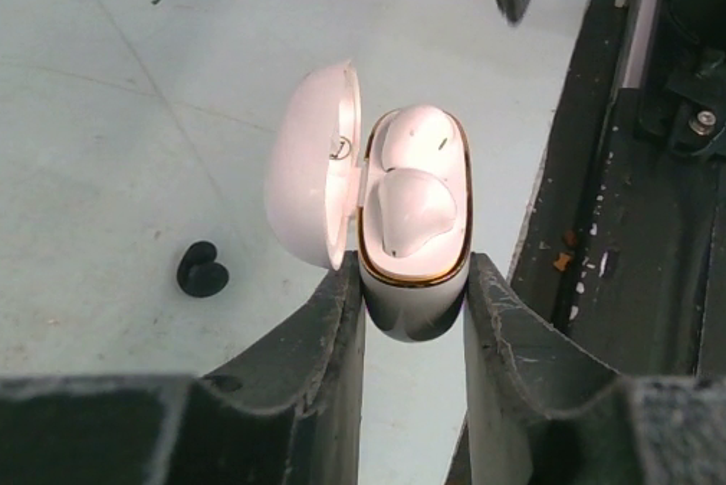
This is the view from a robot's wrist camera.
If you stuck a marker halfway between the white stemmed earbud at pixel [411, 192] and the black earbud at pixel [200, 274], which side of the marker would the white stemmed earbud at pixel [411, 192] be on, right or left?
Right.
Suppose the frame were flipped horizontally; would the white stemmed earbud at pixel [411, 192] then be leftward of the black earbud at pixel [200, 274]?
Yes.
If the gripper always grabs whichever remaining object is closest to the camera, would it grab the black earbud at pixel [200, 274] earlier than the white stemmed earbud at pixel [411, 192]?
No.
